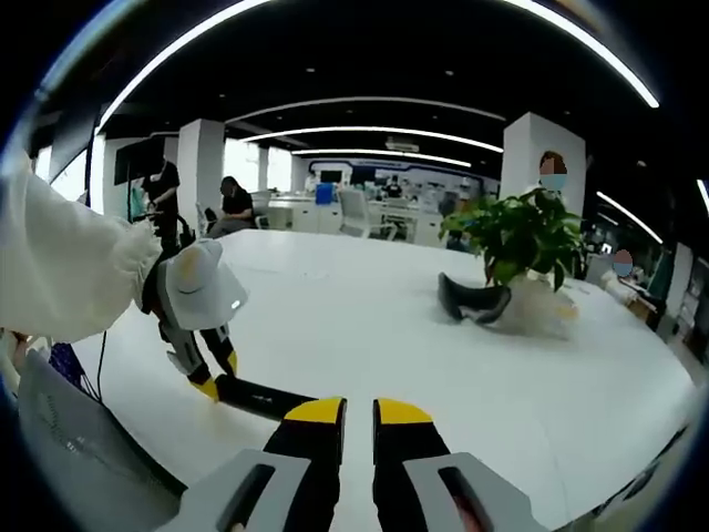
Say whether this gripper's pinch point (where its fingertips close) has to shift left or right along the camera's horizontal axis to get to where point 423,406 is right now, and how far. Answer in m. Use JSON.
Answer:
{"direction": "right", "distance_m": 0.075}

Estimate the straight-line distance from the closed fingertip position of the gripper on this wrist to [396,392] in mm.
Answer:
190

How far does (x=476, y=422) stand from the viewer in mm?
235

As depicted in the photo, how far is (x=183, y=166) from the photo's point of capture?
106.70 inches

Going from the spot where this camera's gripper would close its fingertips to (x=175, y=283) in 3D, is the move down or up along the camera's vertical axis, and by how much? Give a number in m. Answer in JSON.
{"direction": "up", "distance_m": 0.058}

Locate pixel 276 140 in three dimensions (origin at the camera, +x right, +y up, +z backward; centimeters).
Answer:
(-185.9, 337.3, -440.3)

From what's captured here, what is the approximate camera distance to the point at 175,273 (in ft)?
0.465

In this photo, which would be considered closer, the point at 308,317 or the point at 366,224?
the point at 308,317

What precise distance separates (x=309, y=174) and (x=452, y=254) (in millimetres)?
4845

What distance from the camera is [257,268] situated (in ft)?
2.242

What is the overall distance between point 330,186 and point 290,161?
2352 mm

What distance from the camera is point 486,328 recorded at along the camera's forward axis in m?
0.444

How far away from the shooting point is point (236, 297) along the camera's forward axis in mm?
190

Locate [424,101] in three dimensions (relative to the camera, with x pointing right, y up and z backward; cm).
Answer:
(101.0, 275.7, -257.0)

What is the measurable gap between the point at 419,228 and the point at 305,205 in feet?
4.637

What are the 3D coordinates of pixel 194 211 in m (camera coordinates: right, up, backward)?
(-2.583, 1.197, -2.926)

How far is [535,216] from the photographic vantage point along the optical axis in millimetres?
392

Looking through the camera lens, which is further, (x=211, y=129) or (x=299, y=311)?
(x=211, y=129)

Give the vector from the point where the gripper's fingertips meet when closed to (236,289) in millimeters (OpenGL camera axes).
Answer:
(-120, 52, -63)

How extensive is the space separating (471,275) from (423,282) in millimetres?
230

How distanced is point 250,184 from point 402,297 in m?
5.069

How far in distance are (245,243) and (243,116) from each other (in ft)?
12.456

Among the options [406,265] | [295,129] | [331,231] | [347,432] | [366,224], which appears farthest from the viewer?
[295,129]

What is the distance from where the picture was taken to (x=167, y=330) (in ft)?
0.560

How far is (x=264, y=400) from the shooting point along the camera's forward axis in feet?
0.798

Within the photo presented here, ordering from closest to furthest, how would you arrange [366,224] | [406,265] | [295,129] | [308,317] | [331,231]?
[308,317] < [406,265] < [366,224] < [331,231] < [295,129]

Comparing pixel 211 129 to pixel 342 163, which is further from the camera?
pixel 342 163
